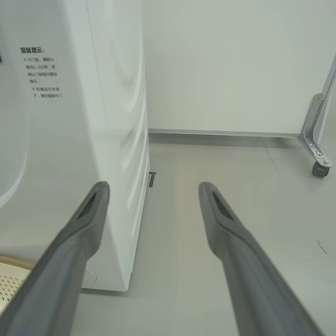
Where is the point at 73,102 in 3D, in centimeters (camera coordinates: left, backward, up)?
(9.5, -22.3, 6.6)

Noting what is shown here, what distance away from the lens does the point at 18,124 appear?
251mm

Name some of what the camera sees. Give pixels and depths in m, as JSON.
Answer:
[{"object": "washing machine", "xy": [70, 140], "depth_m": 0.245}]

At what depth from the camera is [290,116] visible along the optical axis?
871 millimetres

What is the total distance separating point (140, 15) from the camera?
554 mm

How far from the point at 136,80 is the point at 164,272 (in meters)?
0.444

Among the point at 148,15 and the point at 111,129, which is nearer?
the point at 111,129

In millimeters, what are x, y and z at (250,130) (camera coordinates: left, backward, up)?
(-311, -909, 140)

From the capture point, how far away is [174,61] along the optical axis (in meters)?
0.788

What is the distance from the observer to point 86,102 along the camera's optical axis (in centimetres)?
22.7

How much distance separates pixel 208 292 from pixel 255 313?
0.478 meters

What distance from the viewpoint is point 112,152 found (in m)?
0.322

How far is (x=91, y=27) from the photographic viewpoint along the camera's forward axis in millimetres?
235

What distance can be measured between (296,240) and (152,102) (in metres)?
0.642

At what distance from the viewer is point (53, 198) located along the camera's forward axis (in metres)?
0.295

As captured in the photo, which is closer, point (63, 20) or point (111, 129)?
point (63, 20)

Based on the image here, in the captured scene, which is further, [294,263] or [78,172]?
[294,263]

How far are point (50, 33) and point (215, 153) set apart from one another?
82.2 cm
